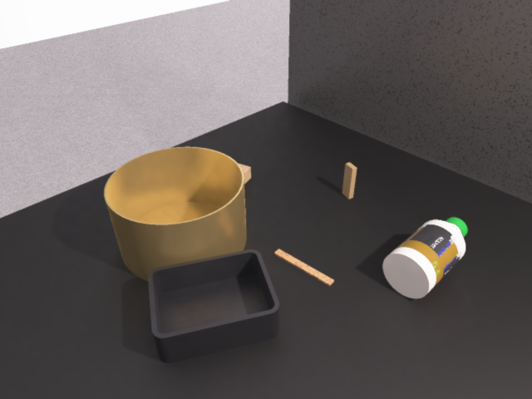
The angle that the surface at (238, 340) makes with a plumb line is 0°.
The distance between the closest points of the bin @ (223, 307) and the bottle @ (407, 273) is 14.1cm.
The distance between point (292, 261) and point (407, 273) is 14.5cm.
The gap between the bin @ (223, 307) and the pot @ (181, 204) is 0.4cm.
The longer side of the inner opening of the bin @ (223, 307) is 12.3cm.
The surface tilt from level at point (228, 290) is 0°.
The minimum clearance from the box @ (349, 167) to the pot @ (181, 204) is 17.1cm.
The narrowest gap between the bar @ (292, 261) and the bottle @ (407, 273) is 6.1cm.
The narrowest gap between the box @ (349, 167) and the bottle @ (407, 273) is 13.2cm.
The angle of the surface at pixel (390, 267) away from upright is 0°.
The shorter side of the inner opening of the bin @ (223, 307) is 9.0cm.
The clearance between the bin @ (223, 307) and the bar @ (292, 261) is 4.3cm.
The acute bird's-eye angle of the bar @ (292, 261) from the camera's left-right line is 41°.
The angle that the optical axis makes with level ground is 36°.
